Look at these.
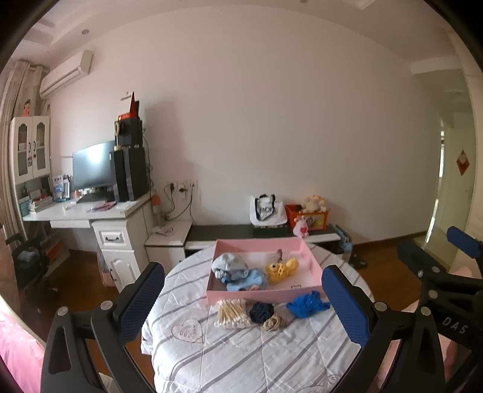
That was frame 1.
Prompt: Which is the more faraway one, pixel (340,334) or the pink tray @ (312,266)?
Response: The pink tray @ (312,266), I'd say.

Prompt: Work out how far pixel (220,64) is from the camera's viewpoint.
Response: About 126.8cm.

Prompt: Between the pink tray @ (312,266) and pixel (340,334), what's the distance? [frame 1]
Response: ~24.6cm

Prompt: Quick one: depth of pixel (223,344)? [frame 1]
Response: 33.1cm.

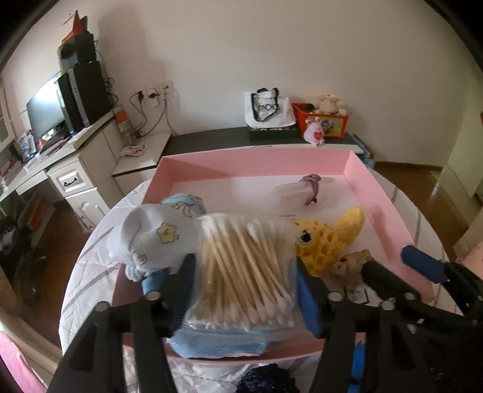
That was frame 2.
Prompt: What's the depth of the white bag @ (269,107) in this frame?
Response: Depth: 96.3cm.

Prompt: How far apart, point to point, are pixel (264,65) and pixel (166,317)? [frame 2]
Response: I'd say 120.5cm.

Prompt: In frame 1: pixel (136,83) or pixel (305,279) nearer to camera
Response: Going with pixel (305,279).

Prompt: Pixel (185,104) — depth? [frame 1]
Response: Roughly 137.0cm.

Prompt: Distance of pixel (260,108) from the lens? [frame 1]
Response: It's 143.4cm away.

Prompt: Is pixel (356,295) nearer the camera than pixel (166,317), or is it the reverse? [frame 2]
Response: Pixel (166,317) sits closer.

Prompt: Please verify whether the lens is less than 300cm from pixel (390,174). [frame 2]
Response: yep

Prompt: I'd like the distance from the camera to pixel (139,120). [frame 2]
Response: About 101.8cm from the camera.

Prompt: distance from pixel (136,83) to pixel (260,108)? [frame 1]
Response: Roughly 119.1cm in a straight line.

